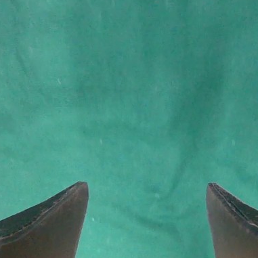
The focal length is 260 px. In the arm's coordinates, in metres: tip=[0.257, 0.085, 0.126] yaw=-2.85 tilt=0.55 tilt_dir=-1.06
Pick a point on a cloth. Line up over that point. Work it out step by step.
Cloth: at (145, 97)
Spot straight below the gripper: (165, 139)
Error right in the picture ~ -0.018 m
Error up in the picture ~ 0.040 m
Picture right, in the arm's axes = (cos(yaw), sin(yaw)) = (cos(-2.85), sin(-2.85)) = (-0.958, -0.287)
Picture up, in the arm's axes = (-sin(yaw), cos(yaw)) = (0.287, -0.958)
Move = error right * picture right + error up * picture up = -0.018 * (-0.958, -0.287) + 0.040 * (0.287, -0.958) = (0.029, -0.033) m
Goal = tip + move = (0.257, 0.085) + (0.029, -0.033) = (0.286, 0.052) m
Length of the move = sqrt(0.029**2 + (-0.033)**2) = 0.044 m
Lined up before moving (within 0.02 m)? 0.044 >= 0.02, so no
